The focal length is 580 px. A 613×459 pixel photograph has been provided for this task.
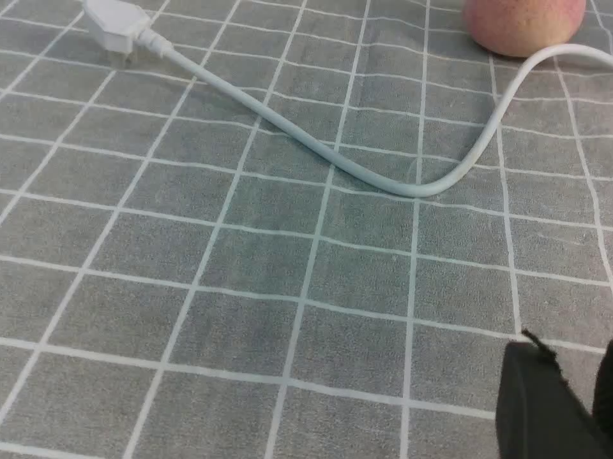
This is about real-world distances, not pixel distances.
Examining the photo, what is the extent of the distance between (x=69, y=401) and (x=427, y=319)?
135 mm

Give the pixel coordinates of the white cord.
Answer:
(414, 190)

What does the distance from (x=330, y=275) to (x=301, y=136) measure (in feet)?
0.301

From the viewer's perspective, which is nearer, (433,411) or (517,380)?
(517,380)

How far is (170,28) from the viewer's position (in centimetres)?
37.9

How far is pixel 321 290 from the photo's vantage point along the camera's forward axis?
0.240 m

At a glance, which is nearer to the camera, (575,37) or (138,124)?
(138,124)

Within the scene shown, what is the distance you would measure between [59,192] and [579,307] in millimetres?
235

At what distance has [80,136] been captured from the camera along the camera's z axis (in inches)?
11.49

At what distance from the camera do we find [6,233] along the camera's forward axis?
244mm

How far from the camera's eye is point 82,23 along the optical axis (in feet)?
1.201

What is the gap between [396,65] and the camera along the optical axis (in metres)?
0.378

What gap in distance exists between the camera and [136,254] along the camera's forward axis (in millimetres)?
244

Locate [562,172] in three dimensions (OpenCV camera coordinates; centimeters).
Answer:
(14.4, -3.2, 31.7)

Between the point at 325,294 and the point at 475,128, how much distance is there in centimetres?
16.1

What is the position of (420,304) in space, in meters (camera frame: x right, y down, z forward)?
(0.048, 0.032, 0.240)

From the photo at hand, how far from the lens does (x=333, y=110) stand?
1.098 ft
